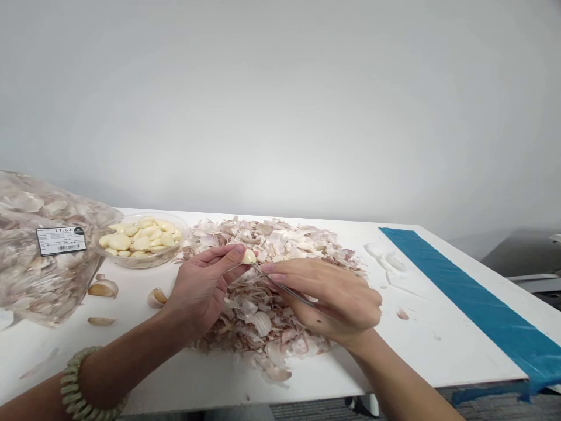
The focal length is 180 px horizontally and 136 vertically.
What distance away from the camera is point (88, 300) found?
0.20 metres

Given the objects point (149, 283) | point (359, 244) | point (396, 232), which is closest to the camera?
point (149, 283)

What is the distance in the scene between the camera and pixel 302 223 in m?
0.52

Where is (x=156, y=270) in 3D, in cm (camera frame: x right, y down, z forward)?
(-20.6, 13.4, 27.5)

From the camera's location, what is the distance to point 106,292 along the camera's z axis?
0.21m

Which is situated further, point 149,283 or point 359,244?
point 359,244

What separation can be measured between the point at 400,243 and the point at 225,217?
47.0cm

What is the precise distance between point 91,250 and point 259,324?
259 mm

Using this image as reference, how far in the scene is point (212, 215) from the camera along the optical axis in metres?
0.44

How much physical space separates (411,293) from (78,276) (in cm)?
53.3

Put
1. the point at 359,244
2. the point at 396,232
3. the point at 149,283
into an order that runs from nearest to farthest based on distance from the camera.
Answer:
the point at 149,283, the point at 359,244, the point at 396,232

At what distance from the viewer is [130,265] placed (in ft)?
0.81

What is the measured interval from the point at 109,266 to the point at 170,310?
0.680ft

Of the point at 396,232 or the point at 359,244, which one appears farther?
the point at 396,232

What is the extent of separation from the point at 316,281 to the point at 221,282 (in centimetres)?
11.8

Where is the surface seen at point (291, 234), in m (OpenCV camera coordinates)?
(0.016, 0.055, 0.335)

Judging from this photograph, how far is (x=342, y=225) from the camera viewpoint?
0.56m

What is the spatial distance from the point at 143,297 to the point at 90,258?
0.346 feet

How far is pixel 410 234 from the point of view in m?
0.61

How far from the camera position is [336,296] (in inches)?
5.46

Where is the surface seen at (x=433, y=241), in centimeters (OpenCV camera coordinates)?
(41.4, 11.5, 60.6)

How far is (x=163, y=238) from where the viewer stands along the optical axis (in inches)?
9.82
